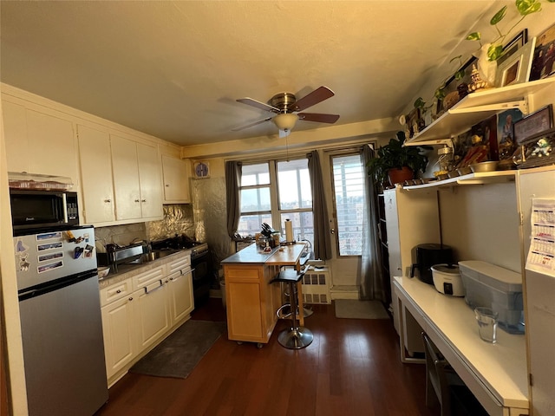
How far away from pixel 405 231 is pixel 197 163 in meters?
3.32

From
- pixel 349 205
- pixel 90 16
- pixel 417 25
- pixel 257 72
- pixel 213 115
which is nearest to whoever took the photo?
pixel 90 16

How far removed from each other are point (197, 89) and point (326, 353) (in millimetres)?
2752

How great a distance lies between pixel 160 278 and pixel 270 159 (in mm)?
2343

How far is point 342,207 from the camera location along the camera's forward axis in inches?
143

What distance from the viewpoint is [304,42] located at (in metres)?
1.49

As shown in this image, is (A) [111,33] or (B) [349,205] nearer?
(A) [111,33]

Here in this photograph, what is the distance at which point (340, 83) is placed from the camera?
6.79ft

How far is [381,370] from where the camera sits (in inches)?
80.7

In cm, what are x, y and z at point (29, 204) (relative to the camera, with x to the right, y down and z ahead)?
(-164, -2, 154)

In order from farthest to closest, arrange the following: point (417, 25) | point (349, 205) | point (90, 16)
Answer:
point (349, 205)
point (417, 25)
point (90, 16)

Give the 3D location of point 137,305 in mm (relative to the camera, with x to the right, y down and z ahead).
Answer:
(-1413, 985, 2348)

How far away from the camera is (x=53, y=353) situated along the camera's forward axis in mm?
1504

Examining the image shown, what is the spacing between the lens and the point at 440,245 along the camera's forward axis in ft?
6.77

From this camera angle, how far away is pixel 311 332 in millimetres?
2709

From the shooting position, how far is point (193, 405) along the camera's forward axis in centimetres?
180

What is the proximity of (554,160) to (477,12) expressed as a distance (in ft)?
3.56

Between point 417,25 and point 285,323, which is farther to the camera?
point 285,323

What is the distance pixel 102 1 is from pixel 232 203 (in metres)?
2.89

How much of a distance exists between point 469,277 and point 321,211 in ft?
7.07

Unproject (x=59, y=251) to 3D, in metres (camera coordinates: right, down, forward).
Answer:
(-1.48, 0.30, 1.58)

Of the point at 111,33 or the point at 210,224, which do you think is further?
the point at 210,224

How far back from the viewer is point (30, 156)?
6.03ft
